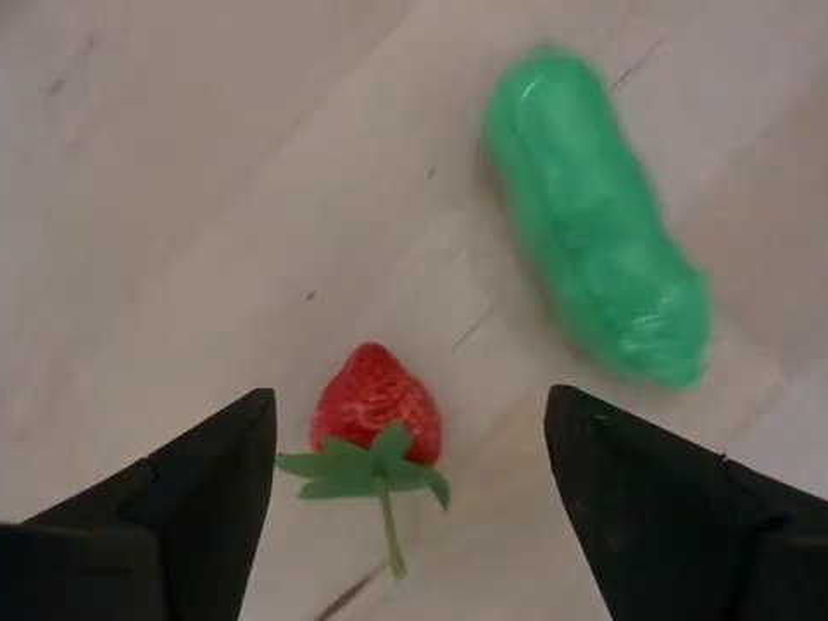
**Question:** Is the strawberry at (x=375, y=401) the wrong answer to 'which is more to the right in this image, the strawberry at (x=375, y=401) or the green pepper at (x=592, y=216)?'
**Answer:** yes

**Question:** To crop this photo so the green pepper at (x=592, y=216) is cut out but the strawberry at (x=375, y=401) stays in, which side should be trimmed: left or right?
**Answer:** right

